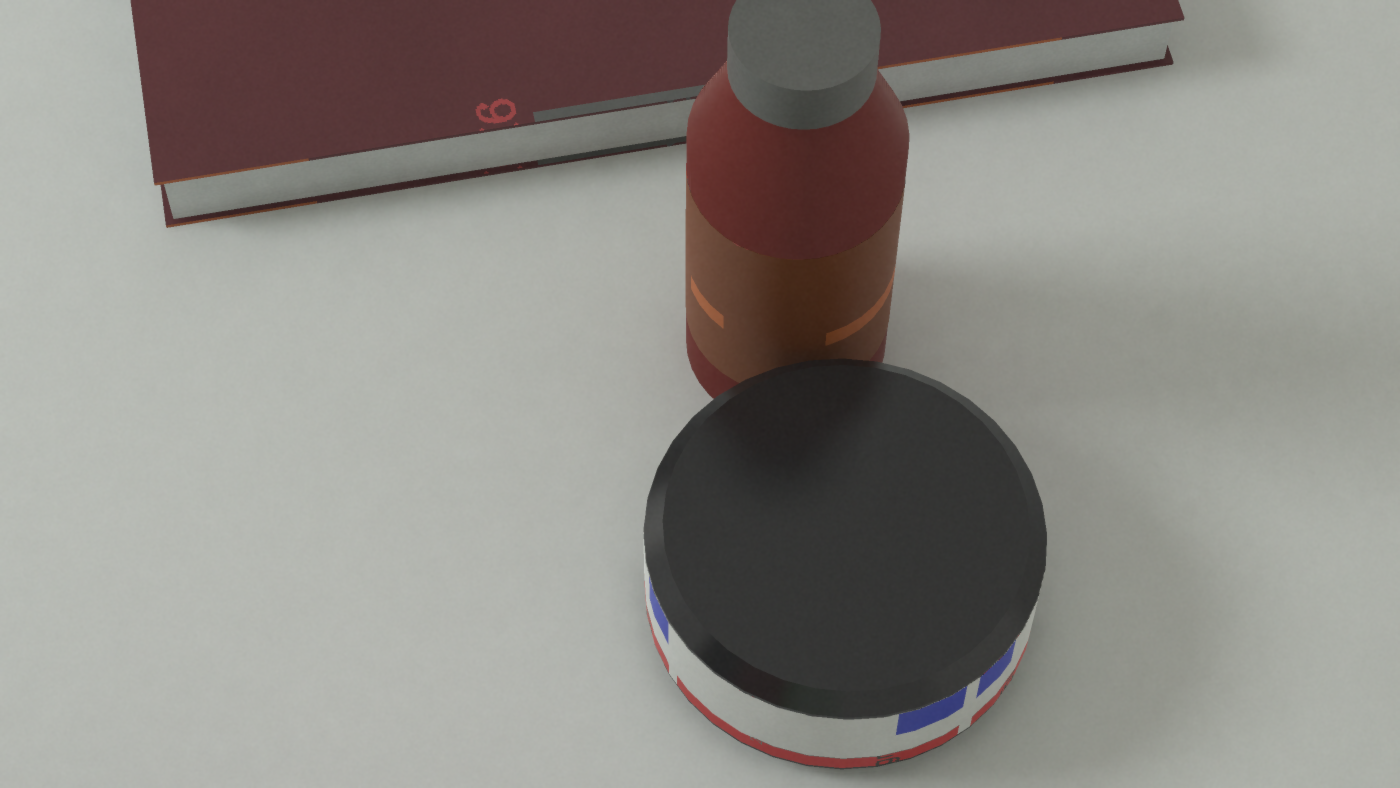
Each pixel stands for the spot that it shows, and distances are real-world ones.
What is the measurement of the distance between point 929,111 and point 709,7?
0.059 metres

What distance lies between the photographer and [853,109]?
0.570 metres

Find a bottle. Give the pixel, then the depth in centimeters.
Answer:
[792, 193], 58.0 centimeters

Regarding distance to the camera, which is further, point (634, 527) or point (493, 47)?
point (493, 47)

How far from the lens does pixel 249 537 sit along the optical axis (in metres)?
0.641

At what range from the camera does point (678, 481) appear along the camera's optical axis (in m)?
0.609

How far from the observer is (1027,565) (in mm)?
600

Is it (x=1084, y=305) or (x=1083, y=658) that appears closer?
(x=1083, y=658)

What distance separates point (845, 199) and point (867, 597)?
0.082m

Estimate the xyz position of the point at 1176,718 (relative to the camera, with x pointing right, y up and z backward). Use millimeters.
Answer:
(102, -70, -620)

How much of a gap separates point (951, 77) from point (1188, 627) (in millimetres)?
150

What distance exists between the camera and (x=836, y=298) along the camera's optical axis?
2.006 feet

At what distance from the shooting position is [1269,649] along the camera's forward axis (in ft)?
2.063

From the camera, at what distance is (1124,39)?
697mm

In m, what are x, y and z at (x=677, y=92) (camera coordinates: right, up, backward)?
(-0.005, 0.071, -0.680)

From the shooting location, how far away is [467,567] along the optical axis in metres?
0.638

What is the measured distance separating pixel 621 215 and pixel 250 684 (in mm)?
145

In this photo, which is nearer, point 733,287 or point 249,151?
point 733,287
